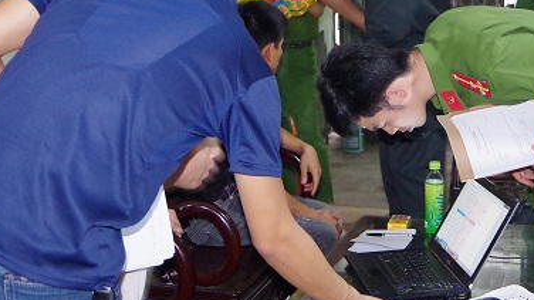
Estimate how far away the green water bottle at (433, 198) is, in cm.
281.8
